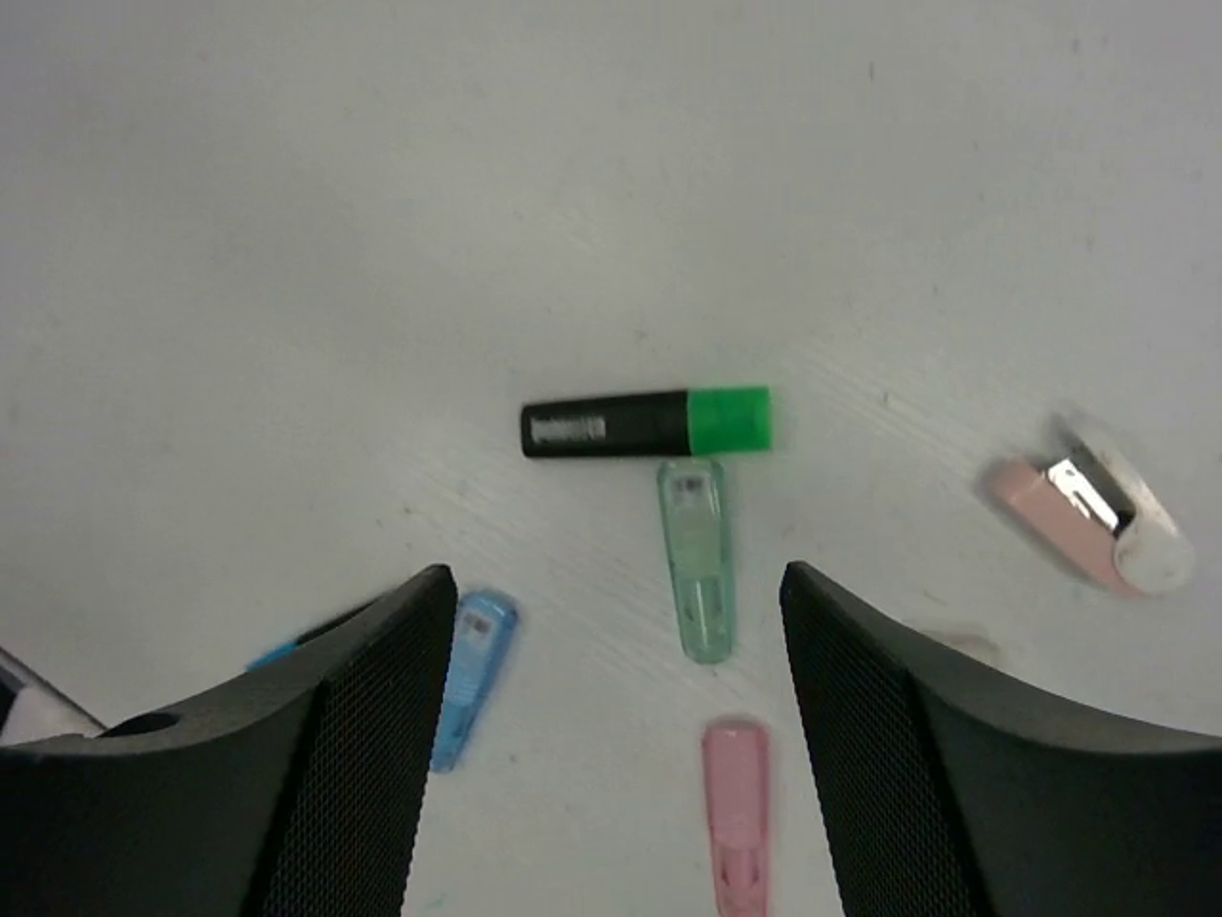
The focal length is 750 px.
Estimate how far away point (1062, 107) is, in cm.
28.0
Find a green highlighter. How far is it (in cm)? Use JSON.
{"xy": [690, 486], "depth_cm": 30.7}
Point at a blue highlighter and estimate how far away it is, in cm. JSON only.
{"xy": [485, 621], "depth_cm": 32.6}
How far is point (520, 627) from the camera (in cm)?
33.6
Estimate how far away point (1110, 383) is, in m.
0.281
